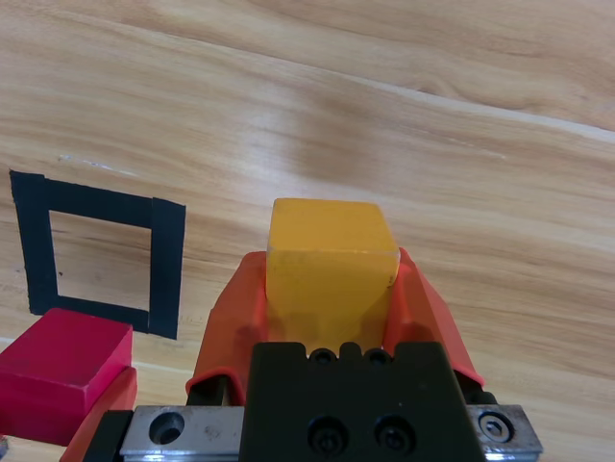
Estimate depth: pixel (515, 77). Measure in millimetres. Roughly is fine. Approx. 183 millimeters.
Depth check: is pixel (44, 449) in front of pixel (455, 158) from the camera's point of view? Nope.
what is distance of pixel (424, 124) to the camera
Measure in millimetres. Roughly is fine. Approx. 194 millimeters.
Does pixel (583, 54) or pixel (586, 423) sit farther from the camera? Pixel (586, 423).
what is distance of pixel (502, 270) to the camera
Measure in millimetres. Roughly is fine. Approx. 230 millimeters.
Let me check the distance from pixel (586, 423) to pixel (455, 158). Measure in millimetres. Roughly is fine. Approx. 244 millimeters.
